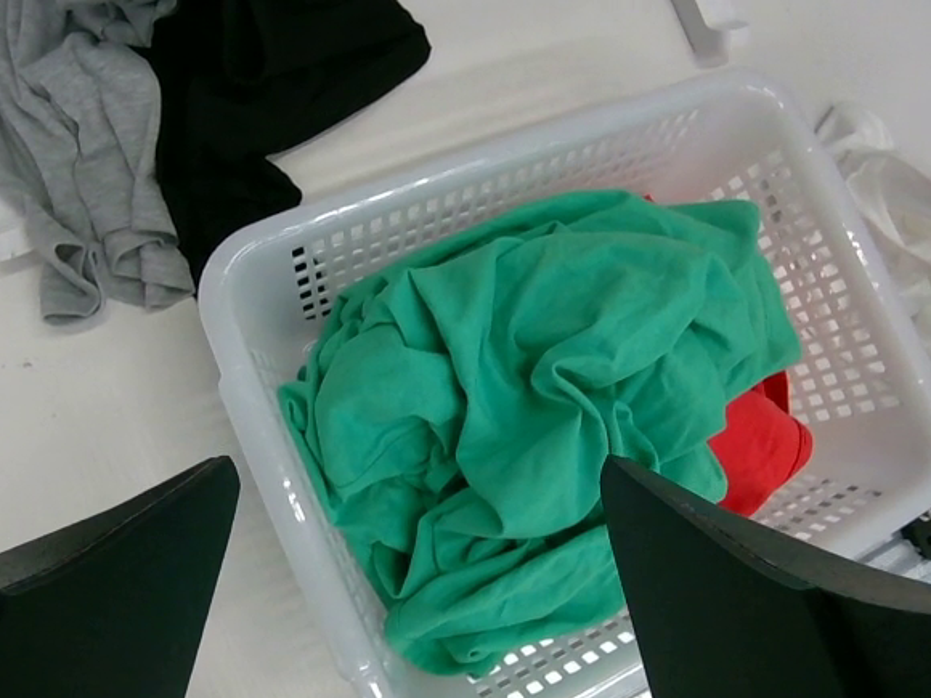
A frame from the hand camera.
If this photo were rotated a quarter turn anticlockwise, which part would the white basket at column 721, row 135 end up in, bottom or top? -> top
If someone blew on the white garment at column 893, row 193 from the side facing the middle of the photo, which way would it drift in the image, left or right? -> right
